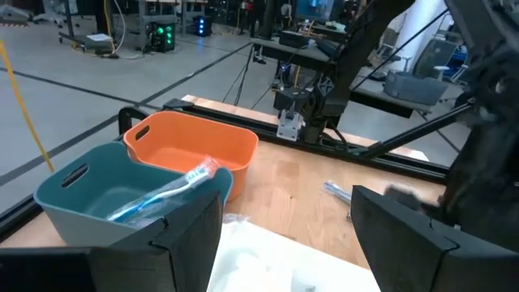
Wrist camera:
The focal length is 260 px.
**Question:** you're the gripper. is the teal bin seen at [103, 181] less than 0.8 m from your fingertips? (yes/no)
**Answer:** yes

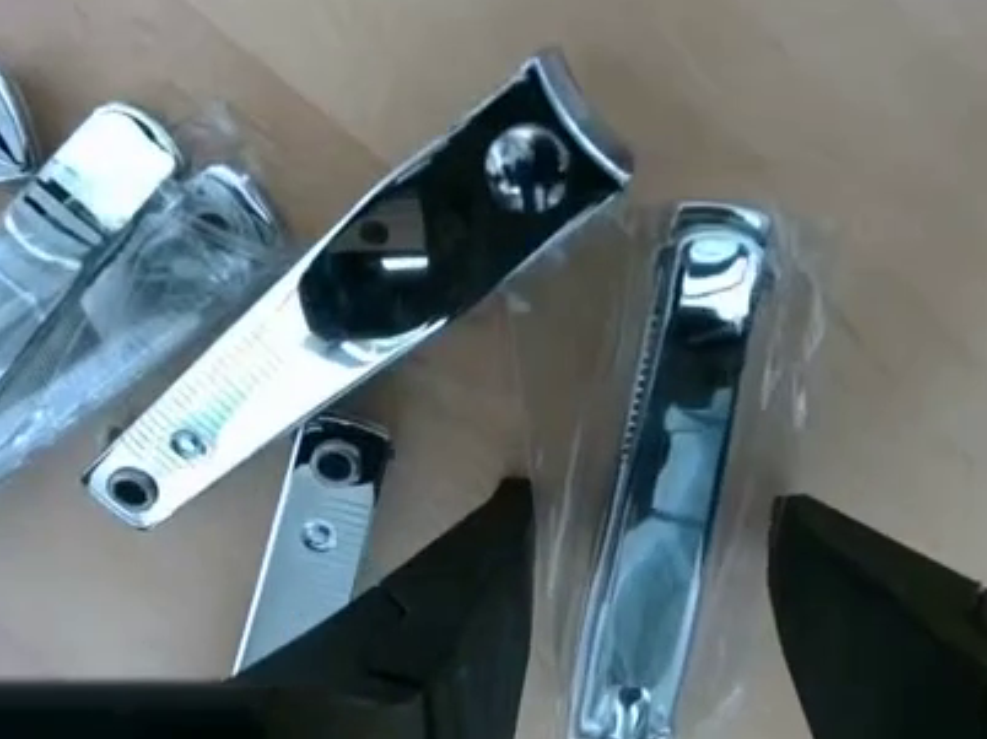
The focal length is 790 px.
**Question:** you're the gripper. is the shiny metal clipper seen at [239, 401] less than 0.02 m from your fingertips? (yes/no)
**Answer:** no

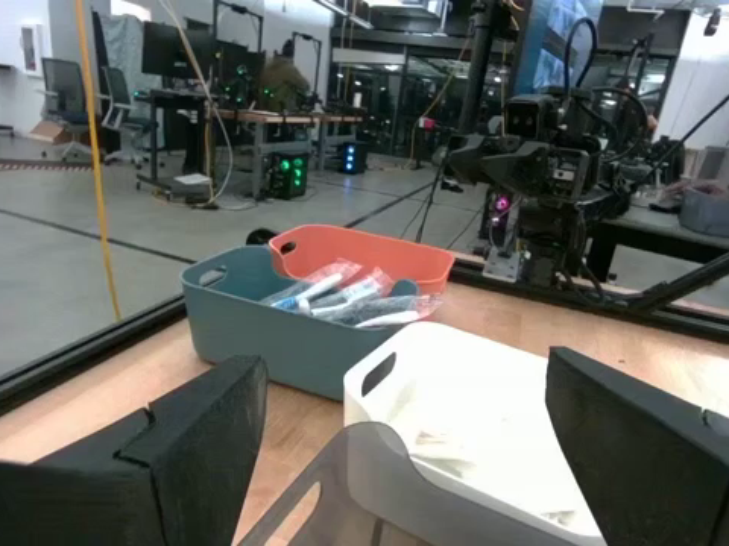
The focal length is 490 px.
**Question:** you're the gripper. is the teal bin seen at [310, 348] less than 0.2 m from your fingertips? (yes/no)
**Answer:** no

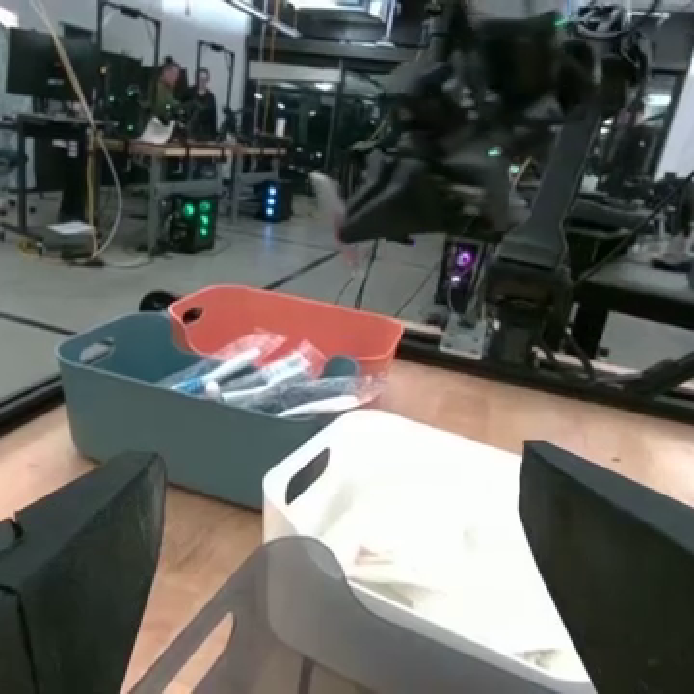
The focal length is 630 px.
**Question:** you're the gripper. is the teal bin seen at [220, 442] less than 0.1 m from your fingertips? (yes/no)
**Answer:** no

